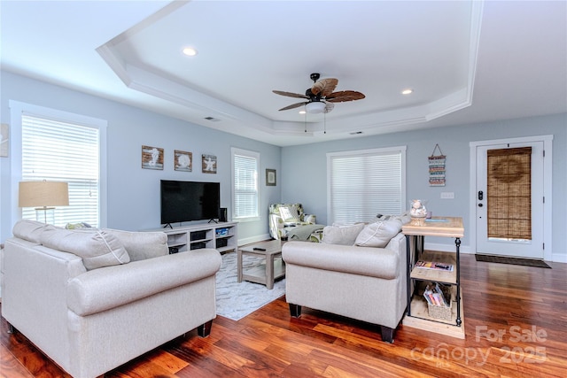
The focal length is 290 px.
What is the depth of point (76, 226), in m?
2.534
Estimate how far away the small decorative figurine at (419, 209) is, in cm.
250.2
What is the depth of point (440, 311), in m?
2.377
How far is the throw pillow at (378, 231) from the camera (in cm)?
227.0
